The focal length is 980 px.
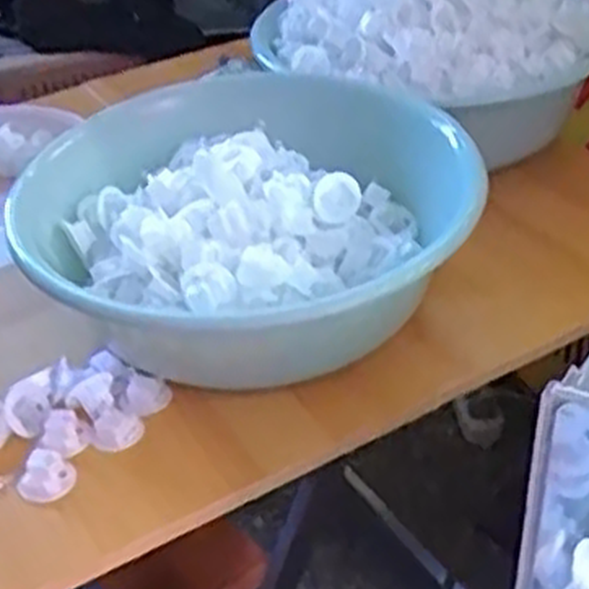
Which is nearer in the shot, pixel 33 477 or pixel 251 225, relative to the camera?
pixel 33 477

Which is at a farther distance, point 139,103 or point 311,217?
point 139,103

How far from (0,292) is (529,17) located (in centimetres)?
45.7

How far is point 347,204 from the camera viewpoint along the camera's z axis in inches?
25.63

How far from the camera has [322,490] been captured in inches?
47.74

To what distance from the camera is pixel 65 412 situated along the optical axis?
594 mm

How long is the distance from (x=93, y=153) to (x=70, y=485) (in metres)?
0.256

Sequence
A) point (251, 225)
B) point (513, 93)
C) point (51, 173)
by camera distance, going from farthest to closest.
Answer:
point (513, 93)
point (51, 173)
point (251, 225)

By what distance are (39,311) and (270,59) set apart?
0.280 meters

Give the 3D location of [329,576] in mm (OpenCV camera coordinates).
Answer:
(43, 344, 1187)

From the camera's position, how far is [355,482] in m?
1.123

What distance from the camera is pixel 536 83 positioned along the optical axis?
76.4 centimetres

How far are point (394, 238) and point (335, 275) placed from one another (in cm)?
8.0

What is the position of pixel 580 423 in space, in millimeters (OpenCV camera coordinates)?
(126, 57, 432)

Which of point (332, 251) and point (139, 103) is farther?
point (139, 103)

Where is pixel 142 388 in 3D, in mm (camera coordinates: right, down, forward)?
(-95, 59, 615)

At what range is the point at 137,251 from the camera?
61.7cm

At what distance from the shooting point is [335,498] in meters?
1.220

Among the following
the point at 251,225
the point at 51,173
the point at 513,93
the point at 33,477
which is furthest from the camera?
the point at 513,93

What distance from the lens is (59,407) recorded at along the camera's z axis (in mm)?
596

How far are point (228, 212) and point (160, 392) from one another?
0.121 m

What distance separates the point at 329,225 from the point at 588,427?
0.831 feet

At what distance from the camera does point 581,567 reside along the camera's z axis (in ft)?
1.359
